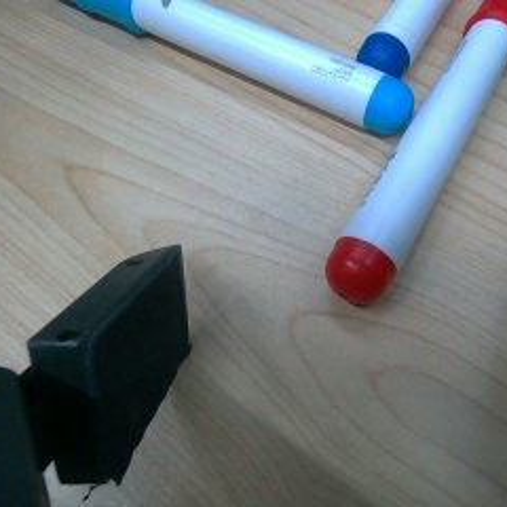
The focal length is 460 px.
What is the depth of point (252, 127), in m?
0.131
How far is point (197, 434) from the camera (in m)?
0.094
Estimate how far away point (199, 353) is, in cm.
10.1
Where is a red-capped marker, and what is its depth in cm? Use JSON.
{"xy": [372, 248], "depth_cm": 9.8}
